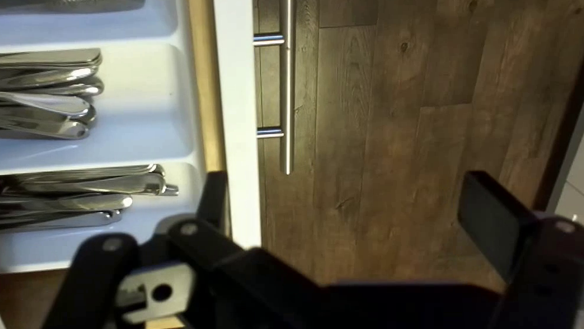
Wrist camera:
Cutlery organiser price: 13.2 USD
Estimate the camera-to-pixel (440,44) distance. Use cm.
115.2 cm

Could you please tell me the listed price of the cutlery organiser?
The listed price of the cutlery organiser is 13.2 USD.

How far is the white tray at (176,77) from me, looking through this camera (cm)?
33.2 cm

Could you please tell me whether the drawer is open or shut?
The drawer is open.

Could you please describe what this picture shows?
The picture looks down past a black gripper at a white drawer holding metal cutlery in a divided tray, with a dark wood-look floor beside it.

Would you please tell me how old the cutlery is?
I'm sorry, but the photo can't show how old the cutlery is.

